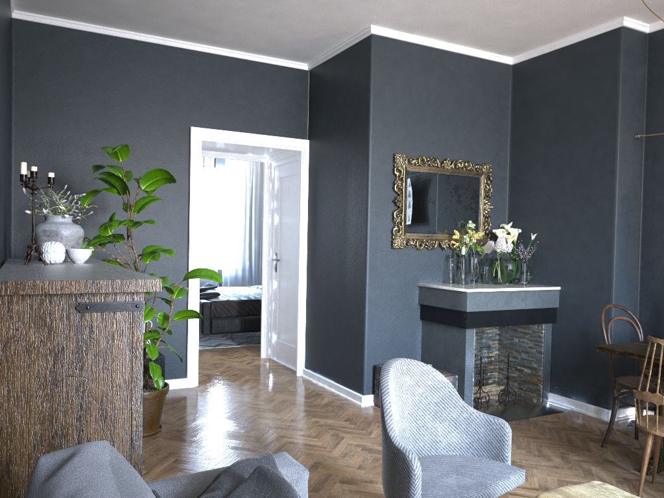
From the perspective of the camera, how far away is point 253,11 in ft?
14.0

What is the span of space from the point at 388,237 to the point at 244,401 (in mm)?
1764

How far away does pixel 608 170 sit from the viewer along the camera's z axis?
172 inches

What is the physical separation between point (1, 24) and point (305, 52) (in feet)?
9.62

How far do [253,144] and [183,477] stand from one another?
3.98 m

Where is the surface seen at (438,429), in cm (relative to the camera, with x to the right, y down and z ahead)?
(45, 73, 244)

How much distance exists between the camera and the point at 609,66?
14.3 feet

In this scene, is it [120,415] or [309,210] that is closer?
[120,415]

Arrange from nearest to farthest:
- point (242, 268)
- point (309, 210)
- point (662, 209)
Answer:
point (662, 209)
point (309, 210)
point (242, 268)

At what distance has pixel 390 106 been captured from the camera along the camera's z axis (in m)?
4.63

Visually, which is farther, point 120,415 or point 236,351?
point 236,351

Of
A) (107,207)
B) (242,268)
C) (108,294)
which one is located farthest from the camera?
(242,268)

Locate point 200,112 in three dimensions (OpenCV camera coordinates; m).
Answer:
(-1.16, -1.28, 5.05)

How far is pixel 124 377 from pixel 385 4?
11.0 ft

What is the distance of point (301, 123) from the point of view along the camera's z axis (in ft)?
18.1

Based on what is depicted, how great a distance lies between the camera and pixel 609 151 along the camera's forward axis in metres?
4.35

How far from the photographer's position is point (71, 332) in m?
1.68

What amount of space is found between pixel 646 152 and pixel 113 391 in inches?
167

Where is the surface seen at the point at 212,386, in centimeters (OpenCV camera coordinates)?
(-106, 114, 509)

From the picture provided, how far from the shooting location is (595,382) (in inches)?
175

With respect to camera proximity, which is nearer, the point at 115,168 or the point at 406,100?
the point at 115,168

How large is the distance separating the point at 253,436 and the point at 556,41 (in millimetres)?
3921

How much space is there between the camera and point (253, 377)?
5.46 meters
